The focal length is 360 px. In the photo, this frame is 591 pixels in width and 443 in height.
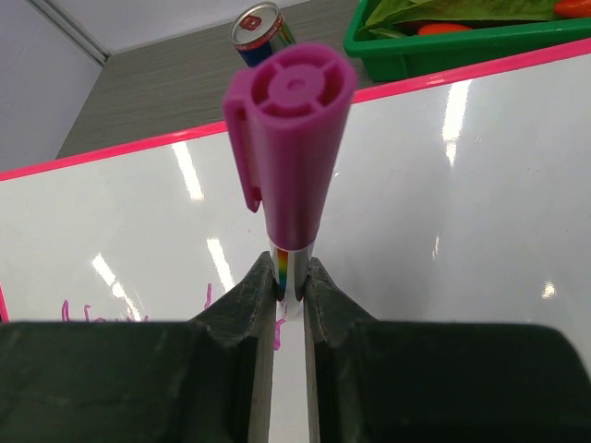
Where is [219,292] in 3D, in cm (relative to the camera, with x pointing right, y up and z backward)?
(-4.3, -4.0, -20.2)

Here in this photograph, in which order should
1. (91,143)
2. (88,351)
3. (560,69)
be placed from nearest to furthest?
1. (88,351)
2. (560,69)
3. (91,143)

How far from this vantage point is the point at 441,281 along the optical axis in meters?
0.164

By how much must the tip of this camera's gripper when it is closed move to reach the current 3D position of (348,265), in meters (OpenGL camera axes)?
(0.028, -0.004, -0.027)

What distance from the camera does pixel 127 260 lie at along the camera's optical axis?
220 mm

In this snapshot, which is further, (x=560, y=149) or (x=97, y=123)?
(x=97, y=123)

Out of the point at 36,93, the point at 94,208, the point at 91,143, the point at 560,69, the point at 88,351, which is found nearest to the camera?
the point at 88,351

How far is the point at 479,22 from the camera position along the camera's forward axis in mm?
335

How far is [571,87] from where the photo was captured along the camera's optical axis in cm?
14.1

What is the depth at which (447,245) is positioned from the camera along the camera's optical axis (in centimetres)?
16.1

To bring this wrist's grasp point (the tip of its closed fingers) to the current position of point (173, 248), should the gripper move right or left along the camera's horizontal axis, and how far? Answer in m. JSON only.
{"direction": "left", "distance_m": 0.069}

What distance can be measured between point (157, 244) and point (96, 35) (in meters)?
0.753

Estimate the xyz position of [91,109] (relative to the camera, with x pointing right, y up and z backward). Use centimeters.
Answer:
(-38.5, 21.0, -67.3)

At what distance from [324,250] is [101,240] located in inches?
5.62

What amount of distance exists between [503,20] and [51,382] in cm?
41.2

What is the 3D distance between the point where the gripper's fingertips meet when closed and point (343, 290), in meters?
0.042

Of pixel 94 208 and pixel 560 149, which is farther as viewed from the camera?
pixel 94 208

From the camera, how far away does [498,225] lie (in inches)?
6.10

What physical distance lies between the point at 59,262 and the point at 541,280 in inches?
10.78

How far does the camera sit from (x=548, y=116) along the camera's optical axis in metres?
0.145

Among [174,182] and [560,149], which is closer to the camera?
[560,149]

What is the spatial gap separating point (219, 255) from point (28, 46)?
73.7 centimetres

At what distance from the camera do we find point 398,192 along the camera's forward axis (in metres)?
0.165

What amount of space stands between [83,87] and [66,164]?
661 millimetres

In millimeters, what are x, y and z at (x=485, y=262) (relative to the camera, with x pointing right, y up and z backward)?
(83, -18, -158)

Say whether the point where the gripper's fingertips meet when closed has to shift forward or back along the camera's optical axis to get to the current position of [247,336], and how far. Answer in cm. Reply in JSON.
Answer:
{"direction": "back", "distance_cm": 8.1}

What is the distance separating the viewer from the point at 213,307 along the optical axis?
0.294 feet
